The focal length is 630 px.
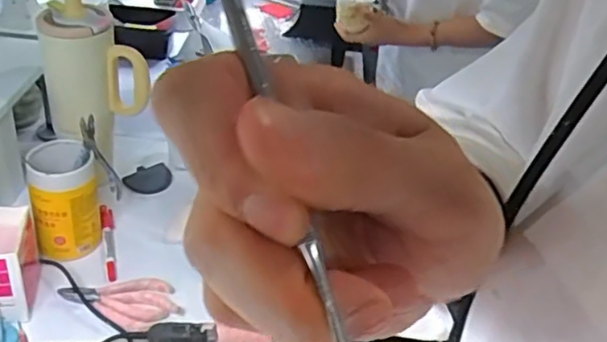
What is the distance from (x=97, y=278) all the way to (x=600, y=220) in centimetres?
69.1

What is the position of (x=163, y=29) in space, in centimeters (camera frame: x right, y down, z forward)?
(-29.2, -29.3, 125.9)

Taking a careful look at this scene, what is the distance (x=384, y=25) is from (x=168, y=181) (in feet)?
1.635

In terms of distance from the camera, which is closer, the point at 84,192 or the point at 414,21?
the point at 84,192

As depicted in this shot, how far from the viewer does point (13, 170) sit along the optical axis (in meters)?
0.870

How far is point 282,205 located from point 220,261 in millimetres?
19

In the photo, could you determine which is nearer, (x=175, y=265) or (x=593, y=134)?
(x=593, y=134)

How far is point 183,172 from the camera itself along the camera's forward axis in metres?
0.945

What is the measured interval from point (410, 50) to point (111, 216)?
0.612 m

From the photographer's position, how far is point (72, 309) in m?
0.716

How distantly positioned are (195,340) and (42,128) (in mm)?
508

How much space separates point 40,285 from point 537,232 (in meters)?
0.647

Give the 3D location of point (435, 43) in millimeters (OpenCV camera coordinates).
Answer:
(232, -229, 1130)

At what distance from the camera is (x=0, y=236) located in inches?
28.51

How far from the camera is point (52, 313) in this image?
2.328ft

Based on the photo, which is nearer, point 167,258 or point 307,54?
point 167,258

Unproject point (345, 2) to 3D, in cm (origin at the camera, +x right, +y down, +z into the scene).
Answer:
(7.5, -30.5, 112.9)

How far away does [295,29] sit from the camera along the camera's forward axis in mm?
1377

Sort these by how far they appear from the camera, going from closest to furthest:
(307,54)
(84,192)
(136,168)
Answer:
(84,192)
(136,168)
(307,54)

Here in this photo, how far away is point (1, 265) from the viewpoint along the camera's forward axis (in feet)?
2.107

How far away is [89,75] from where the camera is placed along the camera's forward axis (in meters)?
0.781

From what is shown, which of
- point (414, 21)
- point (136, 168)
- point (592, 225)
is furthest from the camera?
point (414, 21)

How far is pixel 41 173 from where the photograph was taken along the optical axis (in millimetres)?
710
